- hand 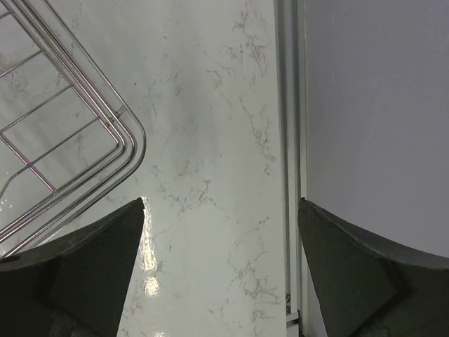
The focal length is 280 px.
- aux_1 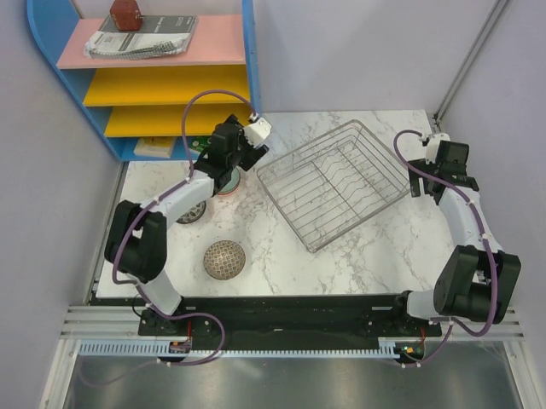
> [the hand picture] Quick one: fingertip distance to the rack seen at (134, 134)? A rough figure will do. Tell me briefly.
Around 0.14 m, I'd say.
